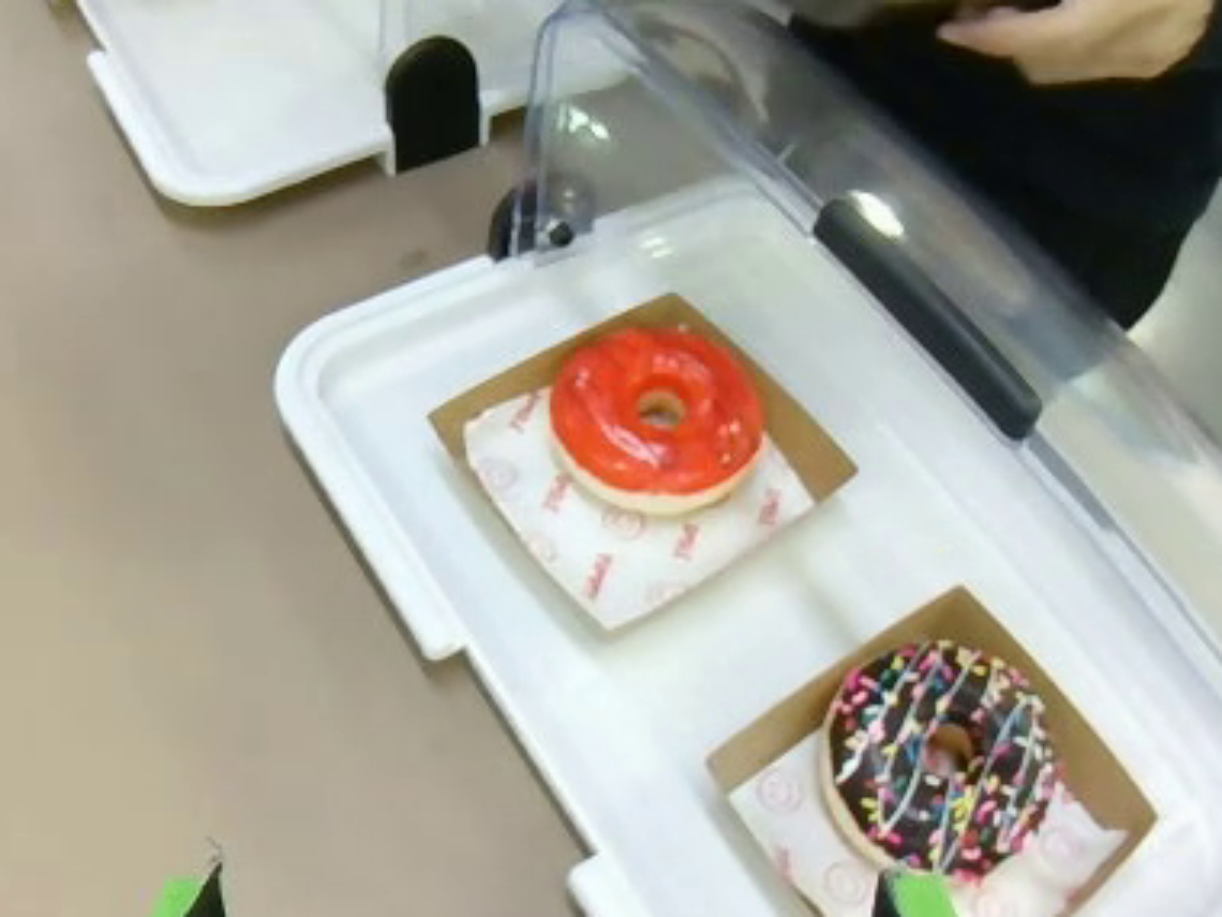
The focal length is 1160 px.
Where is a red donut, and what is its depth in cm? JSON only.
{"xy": [657, 407], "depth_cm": 49.9}
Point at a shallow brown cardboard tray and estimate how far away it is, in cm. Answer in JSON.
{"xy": [1098, 780], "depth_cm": 42.3}
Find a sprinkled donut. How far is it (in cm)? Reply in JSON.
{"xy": [943, 764], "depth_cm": 41.5}
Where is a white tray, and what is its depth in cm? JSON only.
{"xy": [622, 715], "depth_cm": 45.7}
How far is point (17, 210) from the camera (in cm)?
59.9
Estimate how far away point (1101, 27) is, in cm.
32.6
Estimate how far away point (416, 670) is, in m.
0.469
